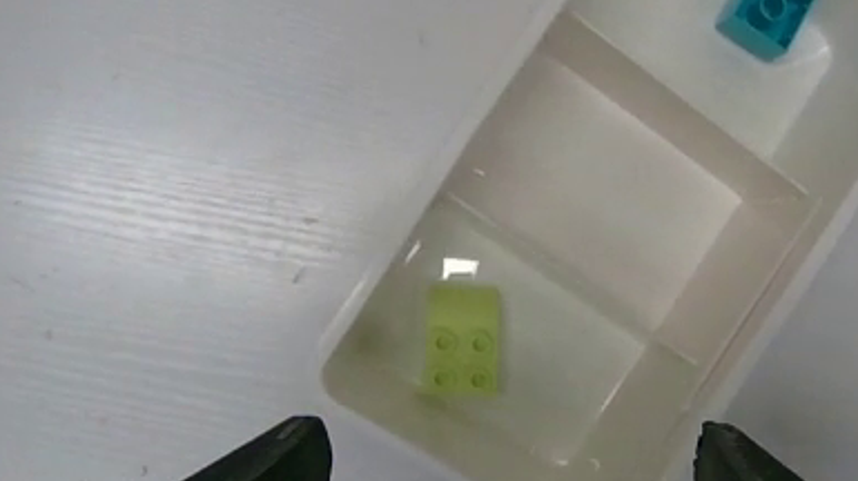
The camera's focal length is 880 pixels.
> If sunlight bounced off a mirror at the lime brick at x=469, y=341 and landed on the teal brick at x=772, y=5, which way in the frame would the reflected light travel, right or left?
Right
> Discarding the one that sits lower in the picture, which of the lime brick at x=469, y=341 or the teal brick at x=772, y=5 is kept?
The teal brick
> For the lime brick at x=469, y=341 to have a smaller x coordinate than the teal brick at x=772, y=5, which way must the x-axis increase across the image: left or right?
Right
